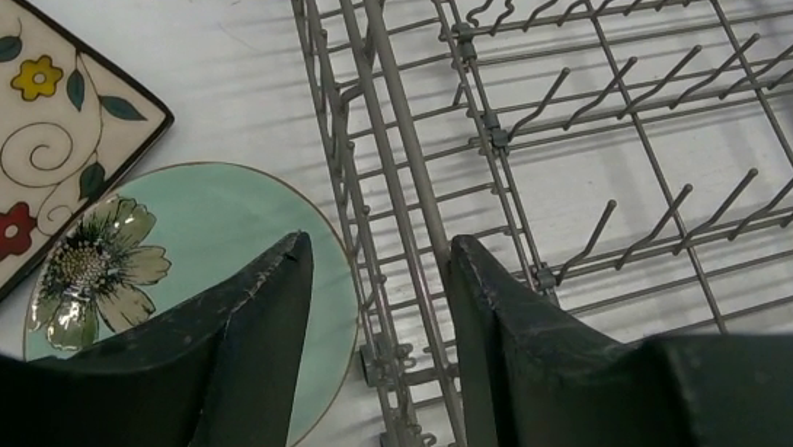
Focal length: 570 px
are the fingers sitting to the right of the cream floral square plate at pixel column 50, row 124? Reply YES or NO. YES.
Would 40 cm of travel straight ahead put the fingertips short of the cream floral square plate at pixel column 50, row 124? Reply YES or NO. NO.
